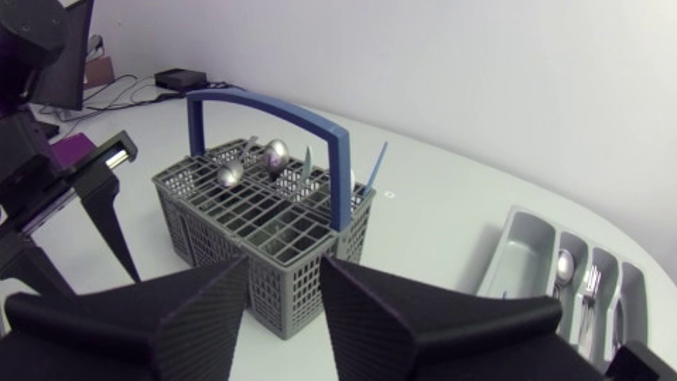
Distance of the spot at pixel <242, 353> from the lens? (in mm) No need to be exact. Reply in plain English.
It's about 288 mm away.

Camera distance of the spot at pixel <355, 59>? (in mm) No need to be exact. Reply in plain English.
785 mm or so.

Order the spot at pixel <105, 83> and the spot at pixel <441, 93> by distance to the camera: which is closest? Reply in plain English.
The spot at pixel <441, 93>, by the look of it.

